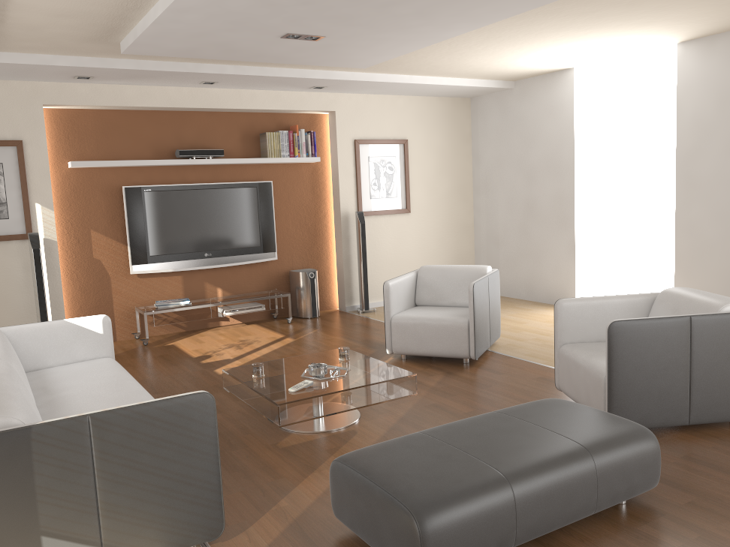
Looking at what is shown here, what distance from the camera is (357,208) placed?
779 centimetres

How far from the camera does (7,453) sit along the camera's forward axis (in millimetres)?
2246

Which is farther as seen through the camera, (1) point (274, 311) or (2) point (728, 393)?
(1) point (274, 311)

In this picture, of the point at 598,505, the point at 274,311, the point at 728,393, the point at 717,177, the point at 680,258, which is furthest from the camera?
the point at 274,311

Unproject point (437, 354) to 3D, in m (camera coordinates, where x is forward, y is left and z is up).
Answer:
(5.28, -0.58, -0.64)

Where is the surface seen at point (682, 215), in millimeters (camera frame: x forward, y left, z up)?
(6142, -2934, 534)

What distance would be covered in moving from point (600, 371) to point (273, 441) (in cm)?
187

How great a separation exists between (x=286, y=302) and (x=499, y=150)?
318 centimetres

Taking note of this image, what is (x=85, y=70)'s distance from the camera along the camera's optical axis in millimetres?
5627

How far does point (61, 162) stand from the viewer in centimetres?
638

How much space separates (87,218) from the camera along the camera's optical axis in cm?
654

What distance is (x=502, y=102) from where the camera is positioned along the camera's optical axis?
8021mm

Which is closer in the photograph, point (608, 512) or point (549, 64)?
point (608, 512)

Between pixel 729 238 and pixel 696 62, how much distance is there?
1.59 meters

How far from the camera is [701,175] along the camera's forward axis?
19.5 feet

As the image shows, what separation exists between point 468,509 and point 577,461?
56 cm

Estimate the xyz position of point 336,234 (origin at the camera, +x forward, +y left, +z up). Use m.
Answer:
(7.84, 0.34, 0.46)

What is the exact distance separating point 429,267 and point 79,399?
3.27 metres

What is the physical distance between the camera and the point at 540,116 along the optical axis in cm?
752

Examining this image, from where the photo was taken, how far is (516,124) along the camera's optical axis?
25.8 feet

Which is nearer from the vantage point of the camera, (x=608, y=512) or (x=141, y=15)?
(x=608, y=512)

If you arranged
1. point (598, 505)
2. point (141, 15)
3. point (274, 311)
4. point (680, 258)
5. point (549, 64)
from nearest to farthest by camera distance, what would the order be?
point (598, 505)
point (141, 15)
point (680, 258)
point (549, 64)
point (274, 311)

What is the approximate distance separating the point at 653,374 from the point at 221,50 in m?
3.79
